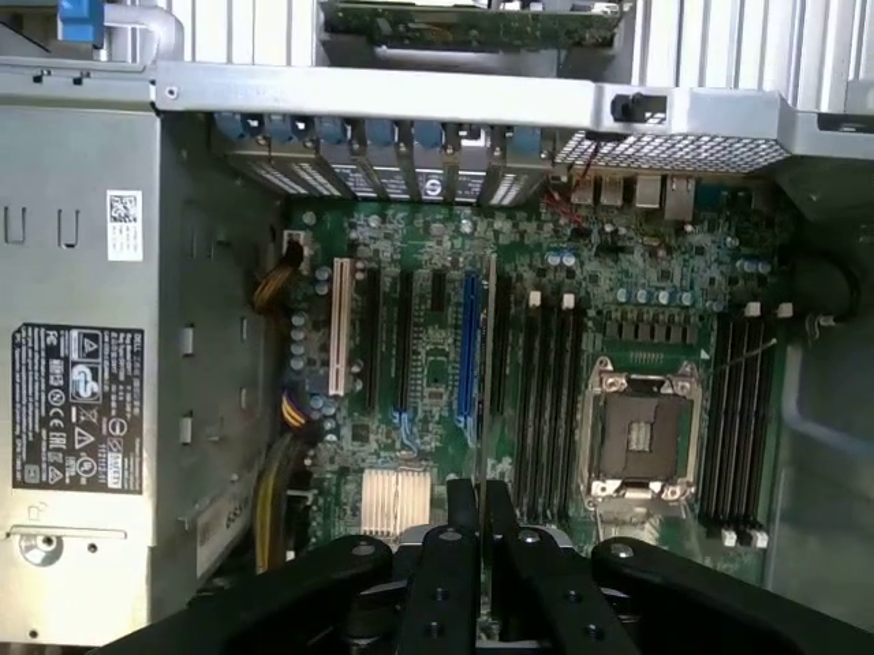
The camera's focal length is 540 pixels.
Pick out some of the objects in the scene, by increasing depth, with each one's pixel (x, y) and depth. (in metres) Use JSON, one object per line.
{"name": "black yellow cable bundle", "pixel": [290, 453], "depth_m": 0.274}
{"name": "black yellow cable bundle", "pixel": [268, 295], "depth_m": 0.279}
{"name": "green computer motherboard", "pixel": [432, 345], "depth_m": 0.349}
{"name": "metal CPU socket", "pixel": [639, 438], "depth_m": 0.350}

